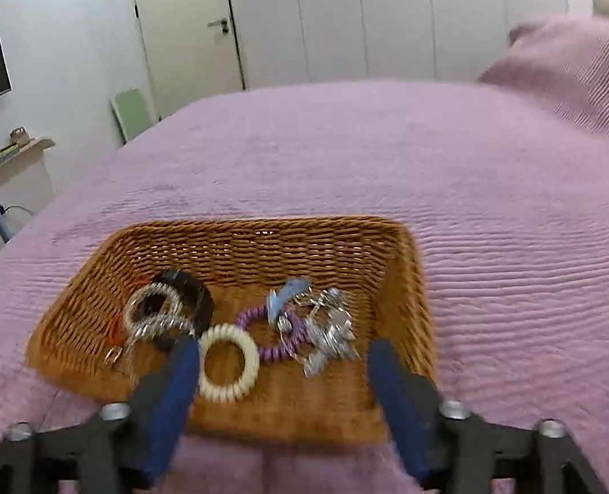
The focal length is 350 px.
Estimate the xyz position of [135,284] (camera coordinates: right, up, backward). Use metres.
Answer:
(-0.171, -0.038, -0.324)

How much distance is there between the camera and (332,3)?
1633 millimetres

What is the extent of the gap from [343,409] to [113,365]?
0.620ft

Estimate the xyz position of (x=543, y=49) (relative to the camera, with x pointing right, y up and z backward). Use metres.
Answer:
(0.871, 0.713, -0.888)

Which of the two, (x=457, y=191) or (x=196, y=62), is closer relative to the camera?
(x=457, y=191)

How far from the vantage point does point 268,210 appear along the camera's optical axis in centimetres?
45.2

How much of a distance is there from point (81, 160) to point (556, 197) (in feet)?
7.882

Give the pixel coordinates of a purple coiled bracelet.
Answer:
[271, 330]

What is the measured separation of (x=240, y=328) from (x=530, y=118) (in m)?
0.977

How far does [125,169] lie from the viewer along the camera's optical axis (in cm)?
69.0

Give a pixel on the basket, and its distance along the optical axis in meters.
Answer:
(231, 245), 0.314 meters

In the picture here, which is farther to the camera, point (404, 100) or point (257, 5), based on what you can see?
point (257, 5)

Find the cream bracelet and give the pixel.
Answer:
(228,364)

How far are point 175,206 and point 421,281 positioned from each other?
15.23 inches

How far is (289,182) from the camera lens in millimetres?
519

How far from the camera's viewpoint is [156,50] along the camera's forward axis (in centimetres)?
234.8

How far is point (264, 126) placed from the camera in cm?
80.9

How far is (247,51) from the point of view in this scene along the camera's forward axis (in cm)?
186.2

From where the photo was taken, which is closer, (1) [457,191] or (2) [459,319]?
(2) [459,319]

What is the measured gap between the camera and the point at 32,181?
4.768ft
